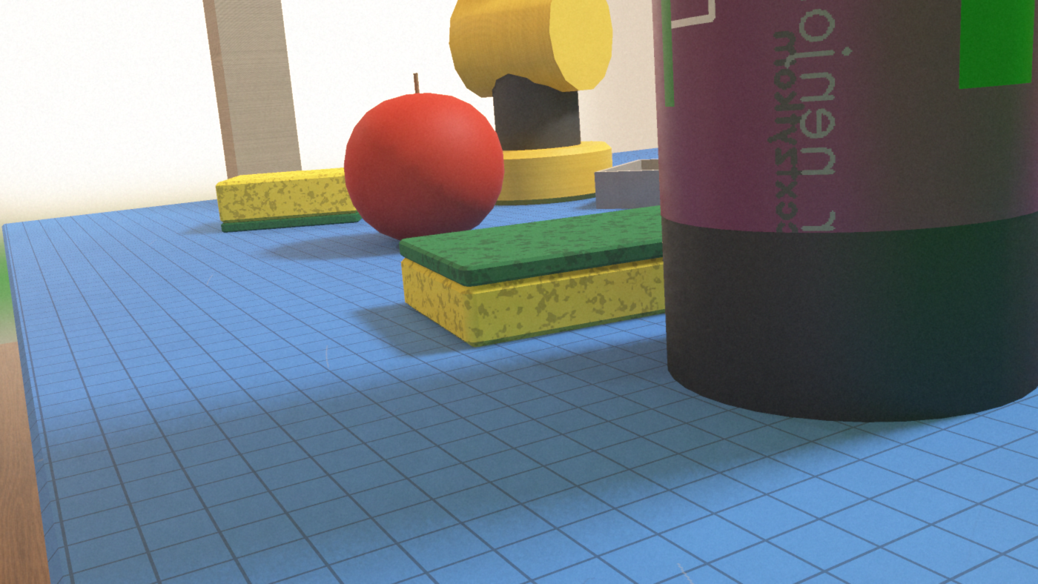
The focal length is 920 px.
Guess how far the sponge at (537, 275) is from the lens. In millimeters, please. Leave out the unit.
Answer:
272
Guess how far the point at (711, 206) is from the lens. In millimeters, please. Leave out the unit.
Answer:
200
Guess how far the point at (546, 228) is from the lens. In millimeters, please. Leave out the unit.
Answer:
326
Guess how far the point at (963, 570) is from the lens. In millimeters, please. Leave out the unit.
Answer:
132
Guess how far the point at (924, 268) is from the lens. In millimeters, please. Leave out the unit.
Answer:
182
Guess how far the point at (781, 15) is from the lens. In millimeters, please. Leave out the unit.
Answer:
179
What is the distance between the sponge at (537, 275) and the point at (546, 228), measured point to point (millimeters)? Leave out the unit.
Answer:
57
